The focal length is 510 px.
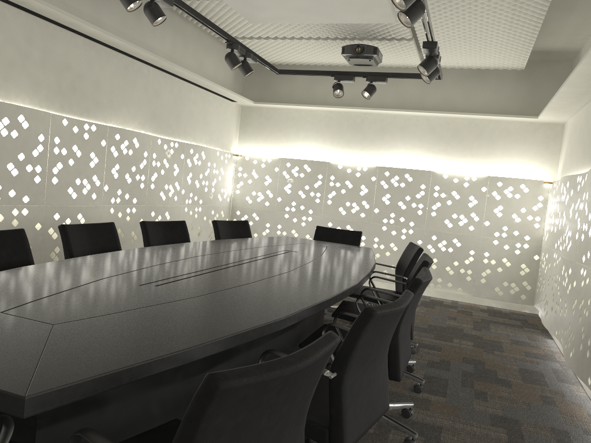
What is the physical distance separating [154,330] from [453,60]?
4650 millimetres

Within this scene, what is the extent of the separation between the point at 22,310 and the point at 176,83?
4010 millimetres

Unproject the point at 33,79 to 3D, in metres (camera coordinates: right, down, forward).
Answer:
(-1.77, -0.96, 3.47)

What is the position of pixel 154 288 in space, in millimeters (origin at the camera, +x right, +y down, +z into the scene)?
(-516, 244, 1871)

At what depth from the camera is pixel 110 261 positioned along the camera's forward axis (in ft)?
7.59

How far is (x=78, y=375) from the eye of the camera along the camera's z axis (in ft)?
3.35

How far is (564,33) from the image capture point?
4524 mm

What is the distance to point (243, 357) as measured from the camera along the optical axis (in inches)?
80.3

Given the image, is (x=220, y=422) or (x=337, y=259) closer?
(x=220, y=422)

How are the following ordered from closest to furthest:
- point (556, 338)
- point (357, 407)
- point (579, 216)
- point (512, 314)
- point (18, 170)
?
point (357, 407) < point (18, 170) < point (579, 216) < point (556, 338) < point (512, 314)

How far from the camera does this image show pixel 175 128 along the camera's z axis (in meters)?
5.15

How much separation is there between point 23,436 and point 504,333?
408 cm

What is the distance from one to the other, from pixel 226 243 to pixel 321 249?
0.69 metres

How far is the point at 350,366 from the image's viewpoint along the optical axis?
4.93 ft

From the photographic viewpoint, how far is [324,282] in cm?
233

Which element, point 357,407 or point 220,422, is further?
point 357,407

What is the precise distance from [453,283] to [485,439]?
3338 millimetres

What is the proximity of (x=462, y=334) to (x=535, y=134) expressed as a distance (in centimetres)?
246

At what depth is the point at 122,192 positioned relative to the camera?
4415 mm

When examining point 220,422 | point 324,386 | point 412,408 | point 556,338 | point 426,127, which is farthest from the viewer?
point 426,127

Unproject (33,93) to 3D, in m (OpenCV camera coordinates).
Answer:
(-1.78, -0.87, 3.48)

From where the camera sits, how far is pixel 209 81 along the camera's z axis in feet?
16.8

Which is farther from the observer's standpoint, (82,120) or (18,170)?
(82,120)
